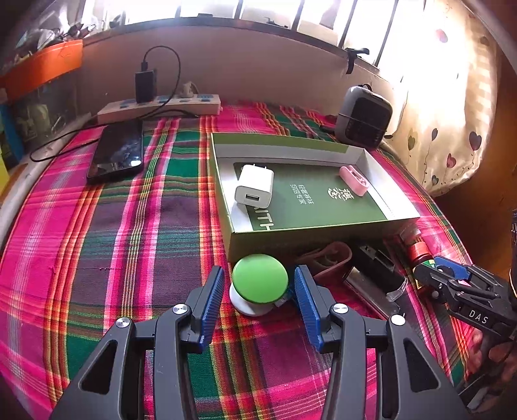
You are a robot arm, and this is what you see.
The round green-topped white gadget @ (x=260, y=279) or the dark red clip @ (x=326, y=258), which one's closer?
the round green-topped white gadget

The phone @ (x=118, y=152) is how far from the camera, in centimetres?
19.9 centimetres

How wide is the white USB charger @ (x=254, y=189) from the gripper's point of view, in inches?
1.3 inches

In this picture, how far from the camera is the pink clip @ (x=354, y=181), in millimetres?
243 millimetres

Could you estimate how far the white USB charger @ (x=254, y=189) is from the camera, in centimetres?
17.6 centimetres

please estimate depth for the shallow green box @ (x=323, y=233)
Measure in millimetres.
146 millimetres

